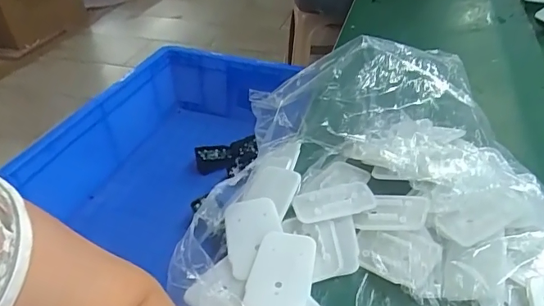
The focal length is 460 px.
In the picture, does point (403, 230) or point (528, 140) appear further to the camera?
point (528, 140)

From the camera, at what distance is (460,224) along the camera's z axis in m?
0.344

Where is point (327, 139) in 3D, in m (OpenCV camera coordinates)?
(0.049, -0.012, 0.406)

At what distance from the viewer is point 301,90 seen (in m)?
0.457

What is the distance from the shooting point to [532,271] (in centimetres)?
30.6

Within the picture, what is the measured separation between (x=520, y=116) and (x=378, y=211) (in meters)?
0.279

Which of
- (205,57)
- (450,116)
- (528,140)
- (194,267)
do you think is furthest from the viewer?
(205,57)

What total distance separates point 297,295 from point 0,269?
0.184 metres

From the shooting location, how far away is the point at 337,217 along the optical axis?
0.380m

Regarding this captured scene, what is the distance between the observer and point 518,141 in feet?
1.718

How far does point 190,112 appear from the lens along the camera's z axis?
944 mm

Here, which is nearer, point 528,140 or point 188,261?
point 188,261

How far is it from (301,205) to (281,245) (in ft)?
0.177

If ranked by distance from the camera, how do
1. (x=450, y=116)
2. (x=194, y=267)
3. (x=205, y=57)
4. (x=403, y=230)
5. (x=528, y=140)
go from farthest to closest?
1. (x=205, y=57)
2. (x=528, y=140)
3. (x=450, y=116)
4. (x=403, y=230)
5. (x=194, y=267)

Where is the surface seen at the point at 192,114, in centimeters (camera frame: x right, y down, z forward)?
(-15.8, -7.9, 94.7)

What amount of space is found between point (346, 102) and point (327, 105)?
18 mm

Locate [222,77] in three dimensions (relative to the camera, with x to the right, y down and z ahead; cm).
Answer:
(-9.2, -14.2, 86.9)

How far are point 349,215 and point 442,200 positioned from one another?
77 millimetres

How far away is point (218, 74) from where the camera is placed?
86.6cm

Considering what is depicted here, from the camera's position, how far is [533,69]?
0.534 meters

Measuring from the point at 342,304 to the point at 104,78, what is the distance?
5.574 feet

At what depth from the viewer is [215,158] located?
821 millimetres

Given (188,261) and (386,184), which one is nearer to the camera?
(188,261)
